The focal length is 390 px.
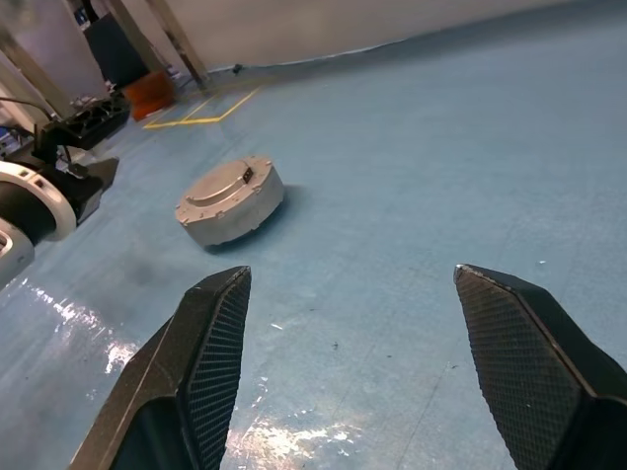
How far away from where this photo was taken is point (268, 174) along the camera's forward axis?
1.110 ft

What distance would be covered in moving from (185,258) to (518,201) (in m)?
0.291

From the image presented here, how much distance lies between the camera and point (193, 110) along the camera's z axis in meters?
0.836

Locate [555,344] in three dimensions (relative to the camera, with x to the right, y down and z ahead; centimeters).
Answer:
(4.1, 1.8, 6.5)

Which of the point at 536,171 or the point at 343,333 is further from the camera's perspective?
the point at 536,171

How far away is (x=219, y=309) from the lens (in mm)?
77

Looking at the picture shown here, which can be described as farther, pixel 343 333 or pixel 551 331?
pixel 343 333

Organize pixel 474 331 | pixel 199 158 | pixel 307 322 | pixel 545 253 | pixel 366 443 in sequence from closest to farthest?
pixel 474 331 → pixel 366 443 → pixel 545 253 → pixel 307 322 → pixel 199 158

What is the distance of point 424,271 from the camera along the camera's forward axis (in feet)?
0.792

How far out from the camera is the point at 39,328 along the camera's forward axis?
1.328ft

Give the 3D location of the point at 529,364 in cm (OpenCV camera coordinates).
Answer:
(3.9, 2.3, 7.0)

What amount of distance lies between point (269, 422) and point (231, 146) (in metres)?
0.434

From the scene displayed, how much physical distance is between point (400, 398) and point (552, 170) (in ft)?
0.604

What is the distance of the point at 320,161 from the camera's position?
413 mm

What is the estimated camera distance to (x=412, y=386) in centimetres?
19.0

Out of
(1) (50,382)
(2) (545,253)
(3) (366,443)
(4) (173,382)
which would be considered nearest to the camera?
(4) (173,382)

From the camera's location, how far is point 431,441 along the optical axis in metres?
0.168

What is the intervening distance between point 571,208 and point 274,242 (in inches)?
8.44

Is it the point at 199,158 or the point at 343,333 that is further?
the point at 199,158

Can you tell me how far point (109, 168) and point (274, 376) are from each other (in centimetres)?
25.0

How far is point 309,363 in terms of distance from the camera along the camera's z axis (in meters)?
0.227

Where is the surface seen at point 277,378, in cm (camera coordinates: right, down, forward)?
(-2.1, 8.4, 22.8)

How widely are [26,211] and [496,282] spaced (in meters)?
0.303
